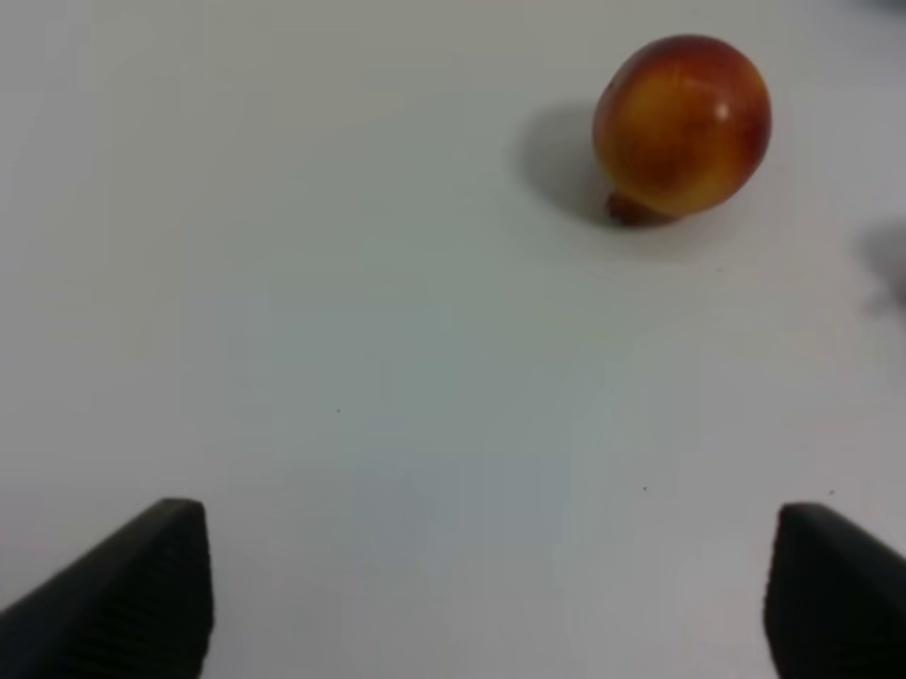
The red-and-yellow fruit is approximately 8 centimetres in width.
